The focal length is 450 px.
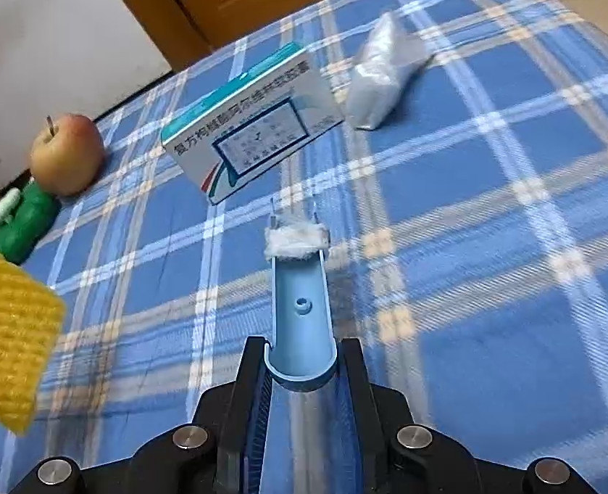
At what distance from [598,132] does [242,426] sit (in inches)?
7.21

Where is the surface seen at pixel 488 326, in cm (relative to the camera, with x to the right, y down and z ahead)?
(6.2, 2.7, 14.1)

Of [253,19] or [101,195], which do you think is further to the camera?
[253,19]

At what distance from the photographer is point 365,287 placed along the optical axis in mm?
173

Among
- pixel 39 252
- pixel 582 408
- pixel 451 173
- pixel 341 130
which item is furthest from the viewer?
pixel 39 252

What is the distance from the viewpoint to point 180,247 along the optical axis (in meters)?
0.241

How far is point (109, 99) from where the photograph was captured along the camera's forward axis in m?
1.772

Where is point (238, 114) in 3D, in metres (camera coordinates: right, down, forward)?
(-0.033, -0.067, 0.220)

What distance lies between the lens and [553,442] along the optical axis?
0.109 meters

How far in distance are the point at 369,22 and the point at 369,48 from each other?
0.105m

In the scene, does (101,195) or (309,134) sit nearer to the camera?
(309,134)

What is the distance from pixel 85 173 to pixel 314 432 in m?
0.298

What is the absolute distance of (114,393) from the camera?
0.651ft

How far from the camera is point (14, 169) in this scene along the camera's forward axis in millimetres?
1942

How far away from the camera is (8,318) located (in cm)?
16.1

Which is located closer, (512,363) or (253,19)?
(512,363)

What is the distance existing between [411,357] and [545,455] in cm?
5.7

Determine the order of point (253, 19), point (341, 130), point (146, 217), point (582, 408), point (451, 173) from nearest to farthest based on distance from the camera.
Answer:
point (582, 408)
point (451, 173)
point (341, 130)
point (146, 217)
point (253, 19)

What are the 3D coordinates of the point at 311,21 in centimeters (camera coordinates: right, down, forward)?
(0.6, -19.3, 35.0)

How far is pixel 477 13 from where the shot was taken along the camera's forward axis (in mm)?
253

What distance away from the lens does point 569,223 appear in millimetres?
147

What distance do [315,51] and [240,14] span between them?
175.8 cm

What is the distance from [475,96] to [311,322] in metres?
0.151
